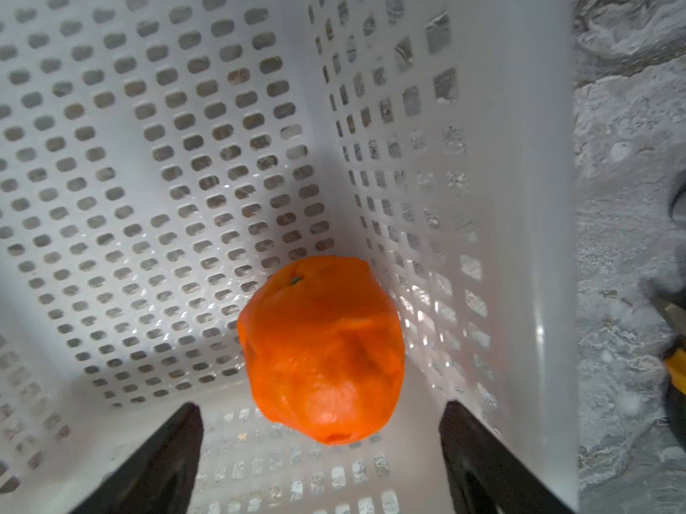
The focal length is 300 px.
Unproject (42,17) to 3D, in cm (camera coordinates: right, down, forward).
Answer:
(-13.6, -10.1, 12.4)

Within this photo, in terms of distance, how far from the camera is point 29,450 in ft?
0.524

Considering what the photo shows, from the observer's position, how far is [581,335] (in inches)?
8.32

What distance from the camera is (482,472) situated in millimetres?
76

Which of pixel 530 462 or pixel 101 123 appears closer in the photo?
pixel 530 462

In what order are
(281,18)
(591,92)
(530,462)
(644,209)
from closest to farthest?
(530,462) → (281,18) → (591,92) → (644,209)

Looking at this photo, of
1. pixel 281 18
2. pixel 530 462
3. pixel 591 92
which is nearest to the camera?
pixel 530 462

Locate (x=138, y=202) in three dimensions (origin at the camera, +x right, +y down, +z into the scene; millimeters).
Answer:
(-109, -27, 152)

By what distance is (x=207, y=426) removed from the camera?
179mm

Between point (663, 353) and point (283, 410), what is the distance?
26.4 cm

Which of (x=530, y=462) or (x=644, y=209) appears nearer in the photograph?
(x=530, y=462)

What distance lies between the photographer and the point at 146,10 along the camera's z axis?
0.422 feet

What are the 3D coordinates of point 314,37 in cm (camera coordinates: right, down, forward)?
(-1.4, -9.3, 13.3)

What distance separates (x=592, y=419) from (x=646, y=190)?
0.159 metres

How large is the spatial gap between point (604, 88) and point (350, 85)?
14.2 cm

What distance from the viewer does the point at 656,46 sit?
0.515 feet

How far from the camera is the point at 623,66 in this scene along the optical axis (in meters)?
0.159

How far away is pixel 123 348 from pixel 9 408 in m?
0.059

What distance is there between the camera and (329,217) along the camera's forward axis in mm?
168

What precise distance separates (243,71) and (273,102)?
19 mm

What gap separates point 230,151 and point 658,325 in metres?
0.288

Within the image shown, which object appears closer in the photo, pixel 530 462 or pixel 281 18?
pixel 530 462

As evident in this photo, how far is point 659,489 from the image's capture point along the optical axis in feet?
0.883
